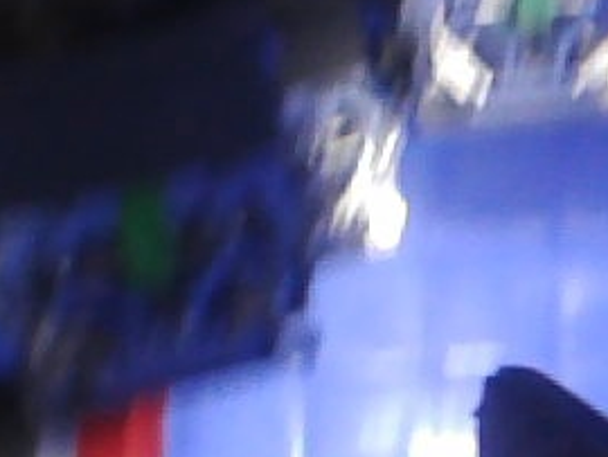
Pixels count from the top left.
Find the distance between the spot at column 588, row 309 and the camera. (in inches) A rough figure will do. About 8 inches.
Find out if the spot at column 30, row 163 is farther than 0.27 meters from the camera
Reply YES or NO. NO
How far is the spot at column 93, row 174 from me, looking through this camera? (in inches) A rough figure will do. Close to 4 inches.
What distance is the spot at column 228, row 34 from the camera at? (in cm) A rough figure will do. Somewhere near 11 centimeters.
